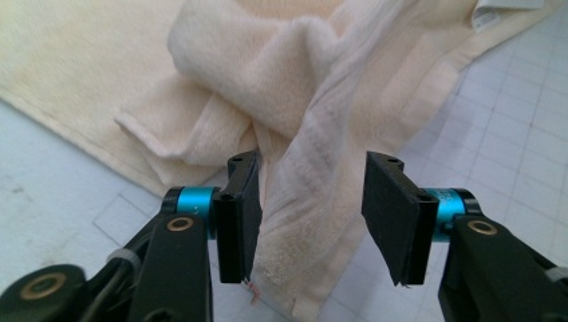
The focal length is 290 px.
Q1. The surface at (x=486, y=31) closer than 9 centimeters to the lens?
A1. Nope.

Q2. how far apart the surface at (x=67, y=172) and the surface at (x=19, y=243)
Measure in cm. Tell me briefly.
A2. That's roughly 4.3 centimeters.

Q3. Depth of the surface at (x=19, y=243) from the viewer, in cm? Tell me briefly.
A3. The camera is 15.2 centimeters from the surface at (x=19, y=243).

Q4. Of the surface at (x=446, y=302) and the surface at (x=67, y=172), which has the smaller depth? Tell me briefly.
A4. It looks like the surface at (x=446, y=302) is nearer.

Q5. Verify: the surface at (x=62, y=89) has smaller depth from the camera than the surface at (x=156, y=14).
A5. Yep.

